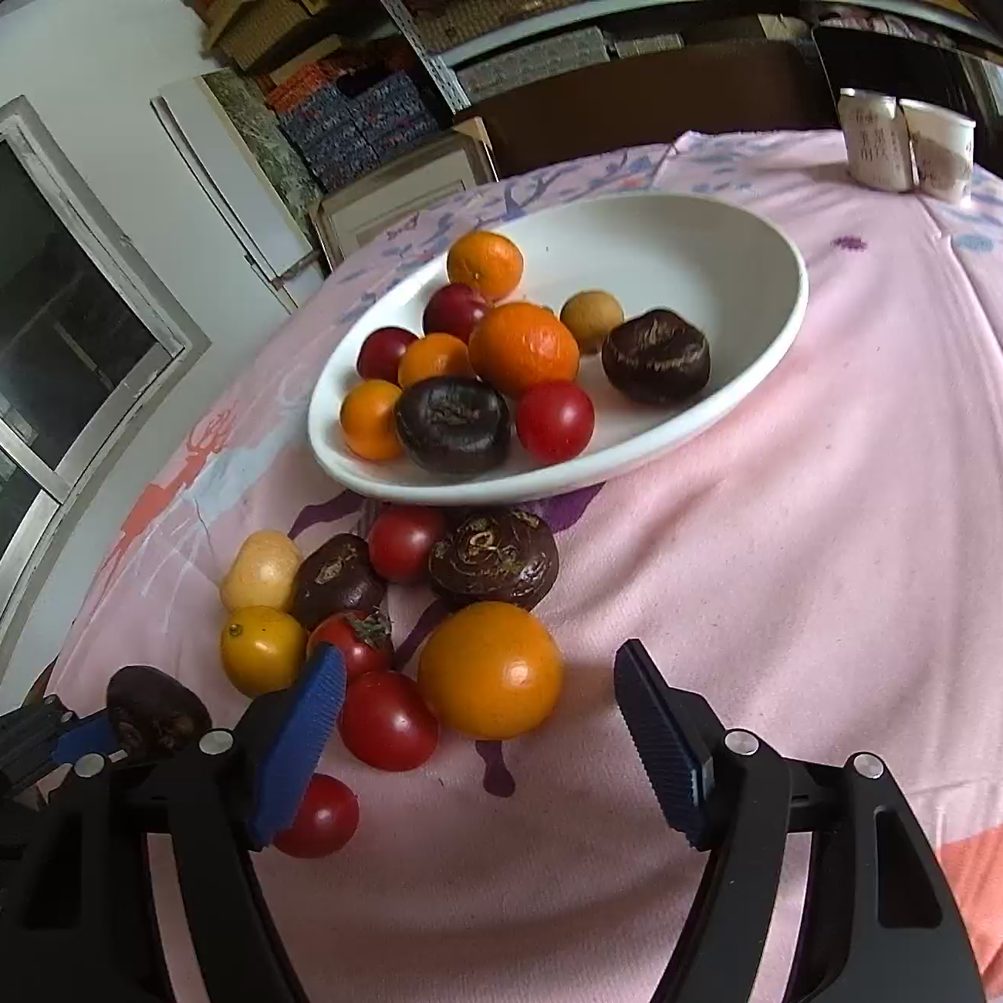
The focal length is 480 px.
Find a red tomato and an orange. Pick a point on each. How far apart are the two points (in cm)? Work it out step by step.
Red tomato: at (390, 729), depth: about 12.2 cm
Orange: at (488, 666), depth: about 10.8 cm
Gap across the image: about 3.6 cm
Depth gap = 12.2 - 10.8 = 1.4 cm
Distance = sqrt(gap across the image^2 + depth gap^2) = sqrt(3.6^2 + 1.4^2) = 3.9 cm
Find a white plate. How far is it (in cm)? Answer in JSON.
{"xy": [703, 259], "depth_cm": 20.7}
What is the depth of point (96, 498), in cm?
89.1
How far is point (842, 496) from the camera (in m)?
0.12
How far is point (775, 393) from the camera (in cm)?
15.4
